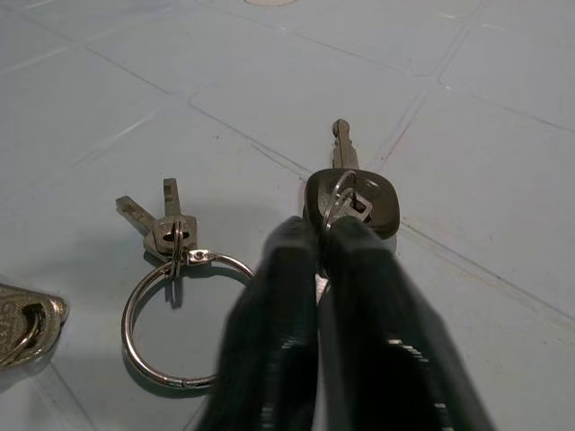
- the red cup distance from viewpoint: no red cup in this image
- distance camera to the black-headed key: 13.0 centimeters
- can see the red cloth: no
